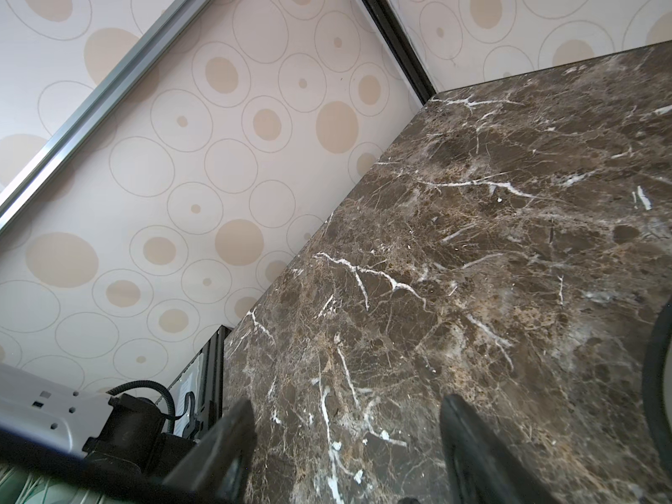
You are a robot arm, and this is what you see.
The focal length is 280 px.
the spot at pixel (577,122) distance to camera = 30 cm.
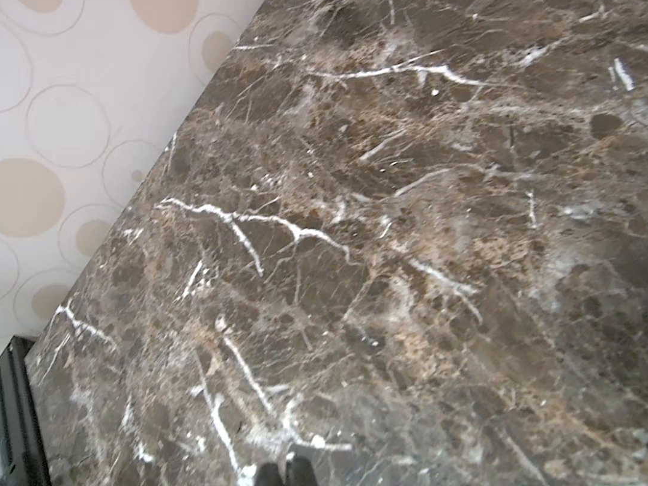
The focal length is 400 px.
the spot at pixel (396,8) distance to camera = 41 cm.
